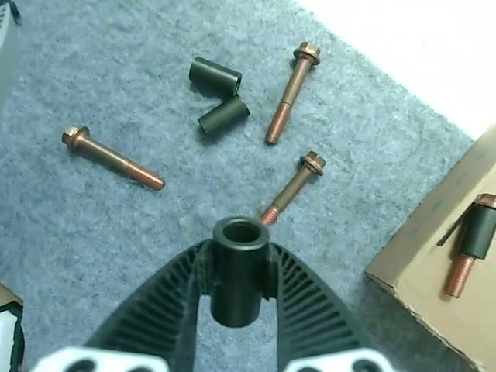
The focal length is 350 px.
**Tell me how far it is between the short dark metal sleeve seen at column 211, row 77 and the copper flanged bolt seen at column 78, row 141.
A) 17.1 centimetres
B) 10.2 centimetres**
B) 10.2 centimetres

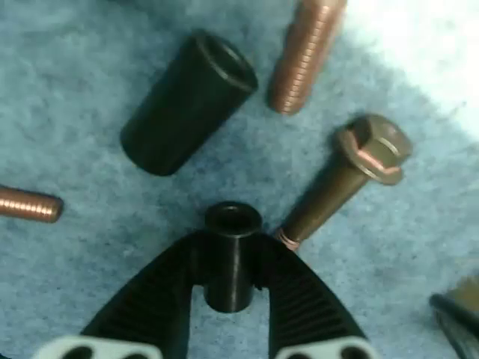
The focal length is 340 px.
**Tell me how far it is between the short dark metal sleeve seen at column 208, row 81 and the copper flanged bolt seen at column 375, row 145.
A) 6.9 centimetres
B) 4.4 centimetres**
B) 4.4 centimetres

